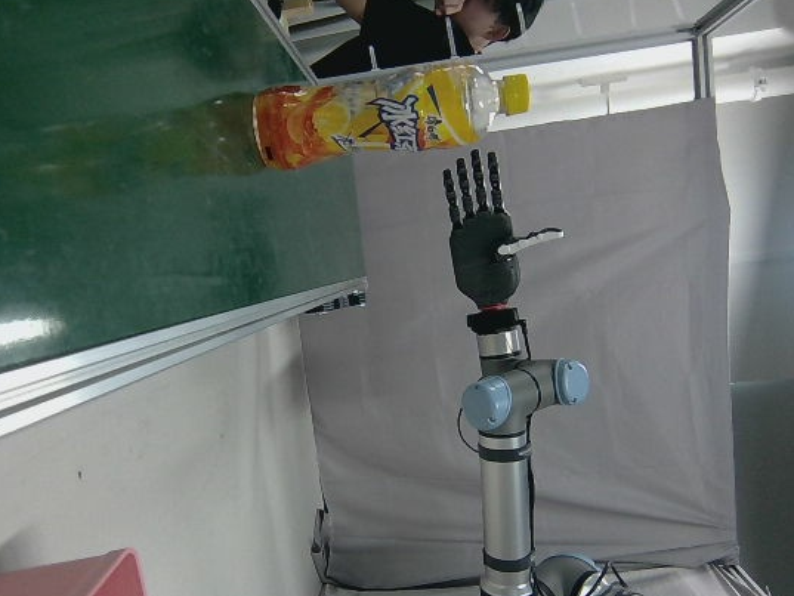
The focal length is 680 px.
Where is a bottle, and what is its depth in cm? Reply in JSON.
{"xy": [371, 122], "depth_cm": 54.3}
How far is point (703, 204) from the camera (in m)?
1.427
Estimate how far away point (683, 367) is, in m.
1.475
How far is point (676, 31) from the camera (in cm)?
137.6
